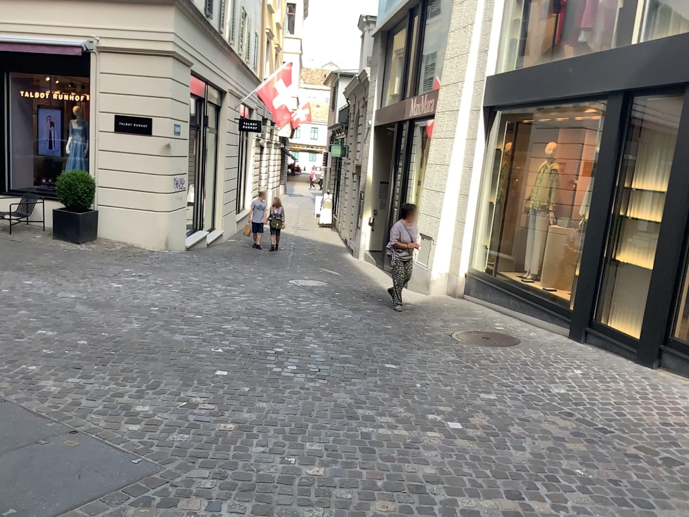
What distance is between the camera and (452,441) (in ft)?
11.1

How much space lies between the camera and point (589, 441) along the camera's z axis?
3537mm

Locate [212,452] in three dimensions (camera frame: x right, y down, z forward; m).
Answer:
(-0.66, 1.02, 3.00)

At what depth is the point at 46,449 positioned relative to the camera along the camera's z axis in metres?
2.87

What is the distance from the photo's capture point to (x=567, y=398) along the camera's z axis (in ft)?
14.4

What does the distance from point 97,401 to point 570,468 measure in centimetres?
284

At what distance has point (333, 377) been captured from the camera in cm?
452

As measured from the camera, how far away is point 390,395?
4.17 m

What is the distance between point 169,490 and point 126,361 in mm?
2093

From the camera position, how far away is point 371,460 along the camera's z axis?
3.04 meters

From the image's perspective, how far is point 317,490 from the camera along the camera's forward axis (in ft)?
8.75

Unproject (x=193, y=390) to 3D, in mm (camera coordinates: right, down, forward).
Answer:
(-1000, 907, 3932)

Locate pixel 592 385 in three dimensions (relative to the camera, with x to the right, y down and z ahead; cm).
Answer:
(214, 107, 482)

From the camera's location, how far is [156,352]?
4.72 metres
